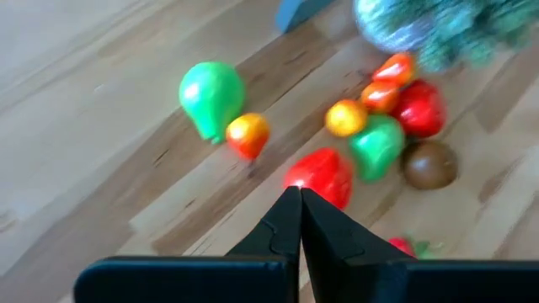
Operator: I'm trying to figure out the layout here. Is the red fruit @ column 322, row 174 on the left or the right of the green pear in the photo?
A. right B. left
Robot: A
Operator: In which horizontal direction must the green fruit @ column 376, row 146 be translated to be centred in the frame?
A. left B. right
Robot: A
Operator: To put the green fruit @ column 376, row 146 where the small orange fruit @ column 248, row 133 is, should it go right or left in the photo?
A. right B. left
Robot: B
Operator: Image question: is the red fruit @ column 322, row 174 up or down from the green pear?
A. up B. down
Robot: B
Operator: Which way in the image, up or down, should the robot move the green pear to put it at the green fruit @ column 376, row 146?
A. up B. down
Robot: B
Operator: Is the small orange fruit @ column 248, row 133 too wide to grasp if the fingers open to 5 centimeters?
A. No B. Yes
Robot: A
